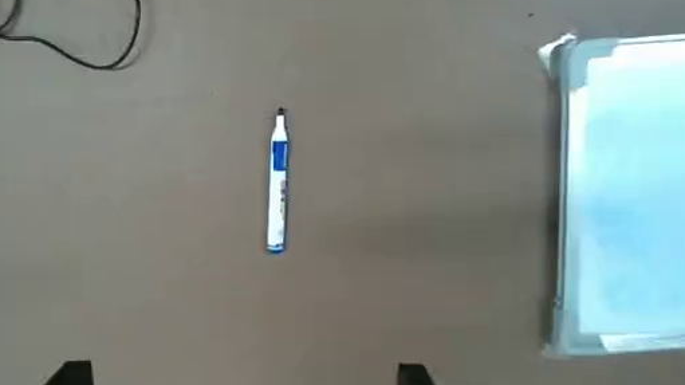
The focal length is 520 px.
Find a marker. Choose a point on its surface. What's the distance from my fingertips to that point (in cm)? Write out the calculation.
Where the fingertips would meet: at (248, 370), depth ≈ 15.6 cm
Marker: at (276, 183), depth ≈ 49.4 cm
Ahead = object depth - fingertip depth = 49.4 - 15.6 = 33.8 cm
Right of the fingertips ≈ 0.9 cm
Down from the fingertips ≈ -6.8 cm
Distance = √(ahead² + right² + down²) = √(33.8² + 0.9² + (-6.8)²) = 34.5 cm
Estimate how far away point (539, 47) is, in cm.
46.7
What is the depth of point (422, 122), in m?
0.482
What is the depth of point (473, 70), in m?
0.473
